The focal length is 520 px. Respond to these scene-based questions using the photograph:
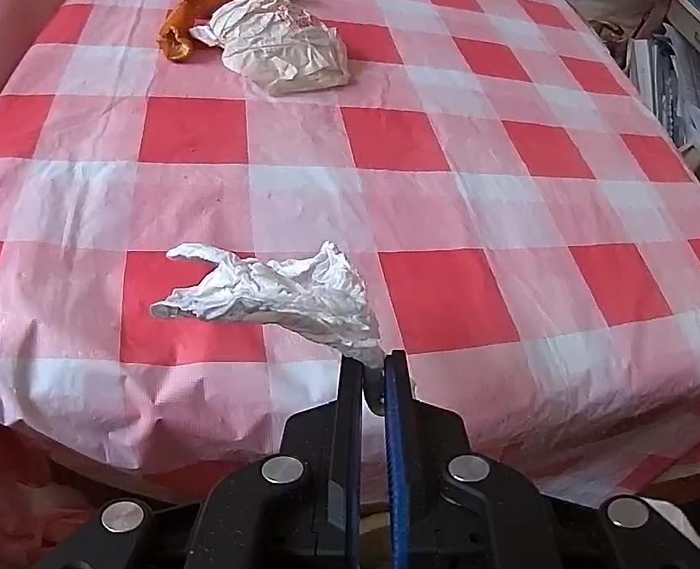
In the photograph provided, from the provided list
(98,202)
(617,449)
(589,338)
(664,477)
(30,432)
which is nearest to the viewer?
(30,432)

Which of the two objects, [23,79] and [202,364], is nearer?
[202,364]

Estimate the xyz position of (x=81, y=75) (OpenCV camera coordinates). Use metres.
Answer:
(-0.161, -0.119, 0.257)

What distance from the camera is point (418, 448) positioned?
89 millimetres

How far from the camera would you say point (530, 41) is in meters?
0.414

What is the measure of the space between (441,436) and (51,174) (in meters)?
0.215

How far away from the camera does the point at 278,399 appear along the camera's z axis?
0.186 m

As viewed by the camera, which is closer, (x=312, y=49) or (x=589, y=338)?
(x=589, y=338)

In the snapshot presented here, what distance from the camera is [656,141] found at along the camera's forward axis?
36.4 cm

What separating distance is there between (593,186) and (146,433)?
295 millimetres

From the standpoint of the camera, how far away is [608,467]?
0.353 metres

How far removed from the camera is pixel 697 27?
29.70 inches

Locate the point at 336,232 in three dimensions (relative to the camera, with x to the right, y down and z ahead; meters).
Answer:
(-0.006, -0.024, 0.239)

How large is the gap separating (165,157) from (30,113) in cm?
8.8

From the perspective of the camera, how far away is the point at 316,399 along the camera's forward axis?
18.8 cm

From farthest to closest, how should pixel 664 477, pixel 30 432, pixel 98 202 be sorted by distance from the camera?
1. pixel 664 477
2. pixel 98 202
3. pixel 30 432

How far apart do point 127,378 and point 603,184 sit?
0.304 metres

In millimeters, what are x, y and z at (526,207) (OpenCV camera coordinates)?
(101, -43, 281)

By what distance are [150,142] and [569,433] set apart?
25.2 cm

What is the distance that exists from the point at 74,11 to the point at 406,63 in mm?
245

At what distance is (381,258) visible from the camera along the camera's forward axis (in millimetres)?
236

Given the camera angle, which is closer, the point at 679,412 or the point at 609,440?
the point at 679,412

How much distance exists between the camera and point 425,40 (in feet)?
1.199
